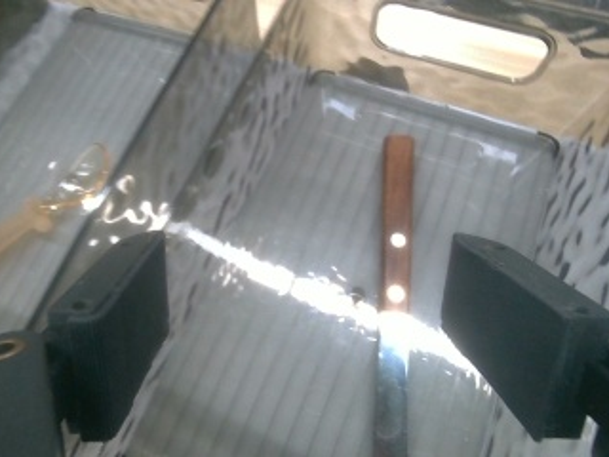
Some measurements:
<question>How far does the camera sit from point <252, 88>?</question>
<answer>about 18.2 centimeters</answer>
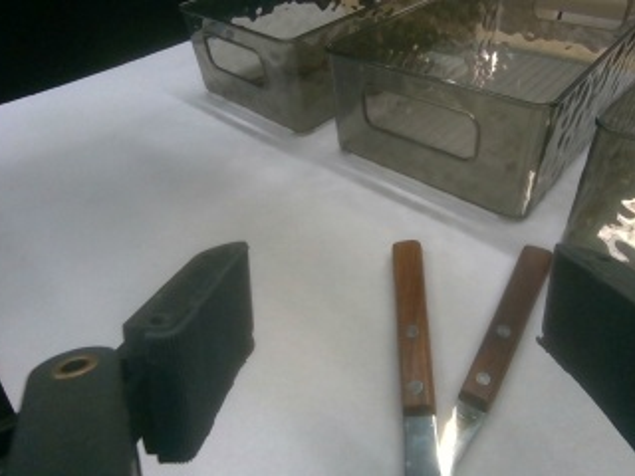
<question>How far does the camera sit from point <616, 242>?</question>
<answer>about 20.3 centimeters</answer>
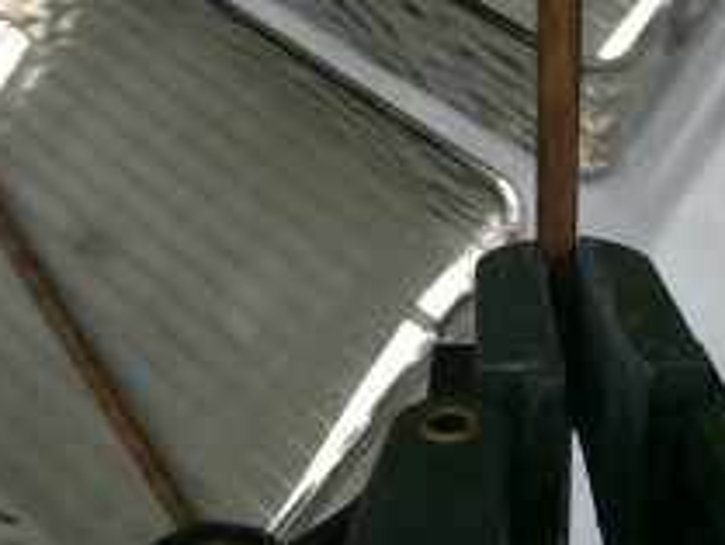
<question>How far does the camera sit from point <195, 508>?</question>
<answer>about 23.5 centimeters</answer>
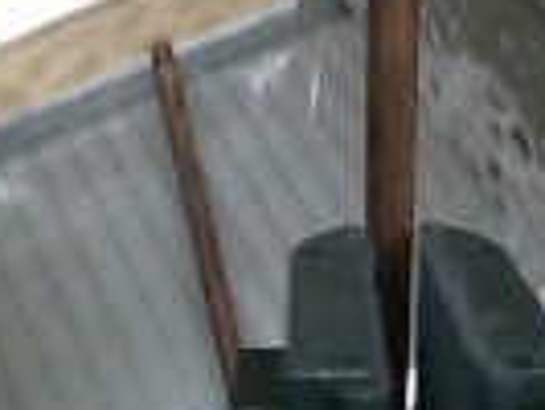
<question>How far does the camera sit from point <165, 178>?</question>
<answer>about 26.2 centimeters</answer>
